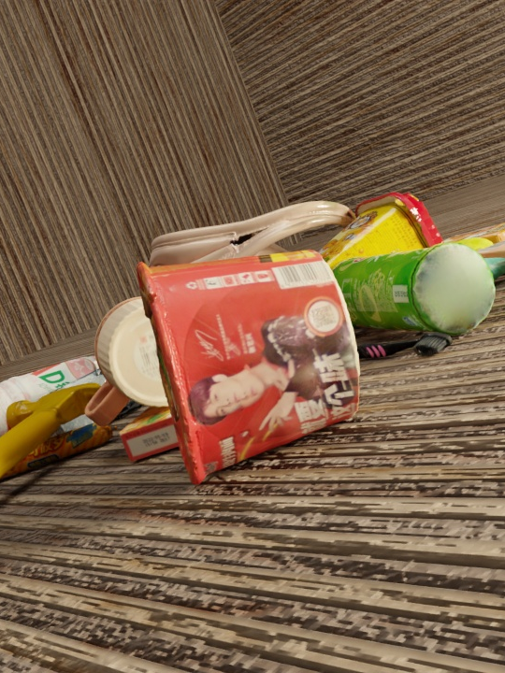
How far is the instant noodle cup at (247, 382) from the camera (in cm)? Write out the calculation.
Edge pixels: (143, 263), (197, 483)
True size across the line of sight ≈ 13.8 cm
Size in pixels = √((197 - 143)² + (483 - 263)²) = 227 px
Focal length ≈ 860 px
Distance = focal length · true size / size in pixels = 860 · 13.8 / 227 = 52.3 cm
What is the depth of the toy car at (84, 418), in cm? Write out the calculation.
Edge pixels: (57, 433), (140, 405)
True size across the line of sight ≈ 8.7 cm
Size in pixels = √((140 - 57)² + (433 - 405)²) = 88 px
Distance = focal length · true size / size in pixels = 860 · 8.7 / 88 = 85.0 cm
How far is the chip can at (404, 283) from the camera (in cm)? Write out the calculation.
Edge pixels: (346, 305), (494, 280)
True size across the line of sight ≈ 13.0 cm
Size in pixels = √((494 - 346)² + (305 - 280)²) = 150 px
Distance = focal length · true size / size in pixels = 860 · 13.0 / 150 = 74.5 cm
